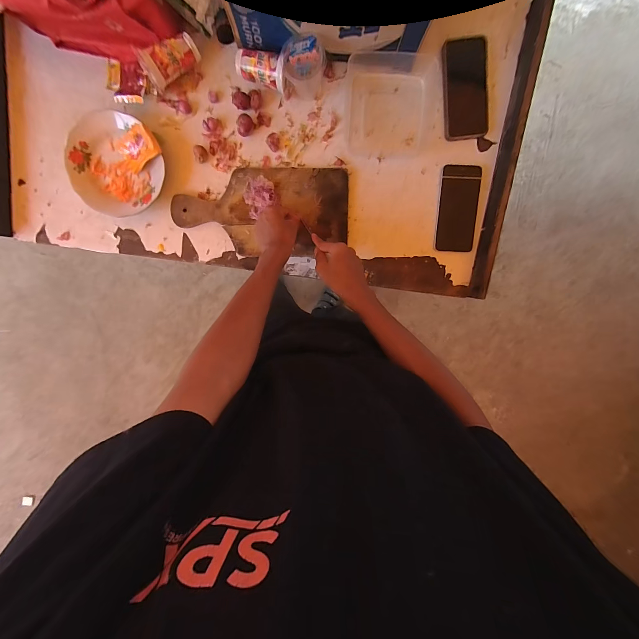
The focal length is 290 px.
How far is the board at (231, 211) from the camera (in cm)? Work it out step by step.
Edges: (170, 211), (347, 211)
Actual size parallel to the image plane ≈ 35.2 cm
Size in the image = 347 − 170 = 177 px
Distance = focal length × actual size / size in the image = 290 × 35.2 / 177 = 57.7 cm
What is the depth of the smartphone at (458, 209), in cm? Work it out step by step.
Edges: (463, 165), (452, 252)
Actual size parallel to the image plane ≈ 17.4 cm
Size in the image = √((463 − 452)² + (252 − 165)²) = 88 px
Distance = focal length × actual size / size in the image = 290 × 17.4 / 88 = 57.3 cm
